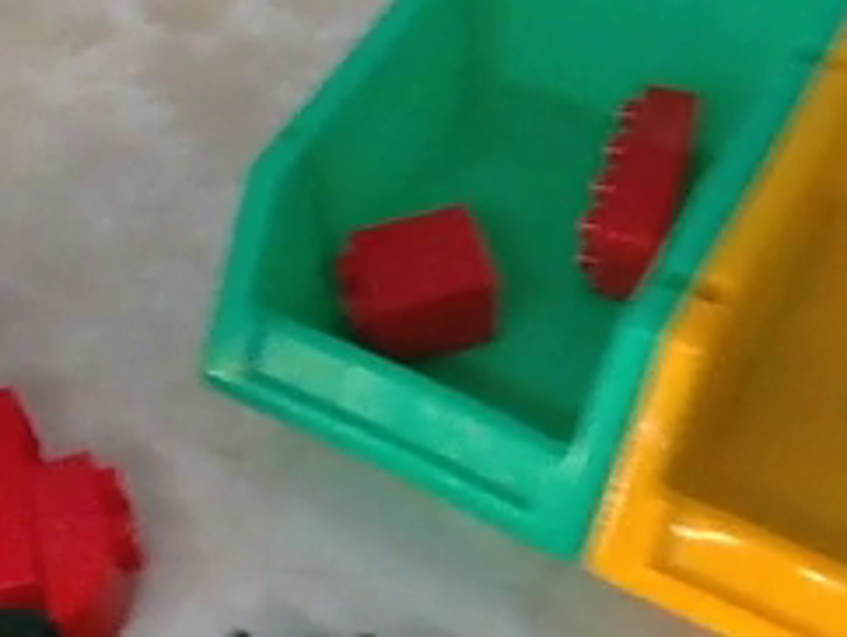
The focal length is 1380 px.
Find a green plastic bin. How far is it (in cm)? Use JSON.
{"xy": [558, 8], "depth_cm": 45.2}
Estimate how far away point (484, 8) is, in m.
0.449
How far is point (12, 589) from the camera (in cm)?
36.7
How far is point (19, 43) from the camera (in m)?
0.539
